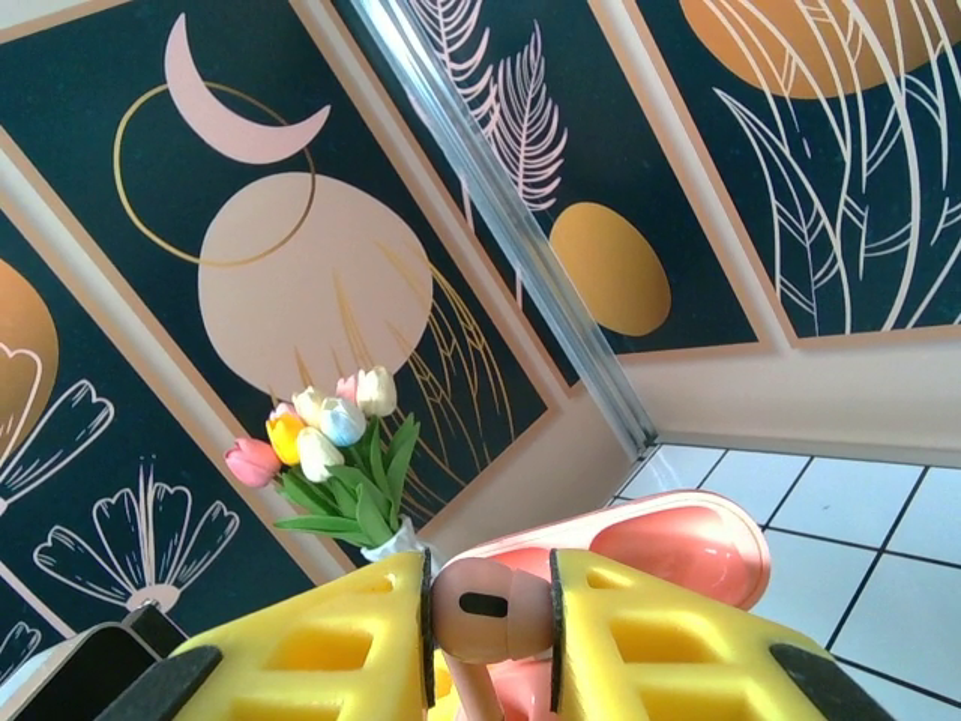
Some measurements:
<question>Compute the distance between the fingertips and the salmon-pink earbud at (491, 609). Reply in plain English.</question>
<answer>My estimate: 0.2in.</answer>
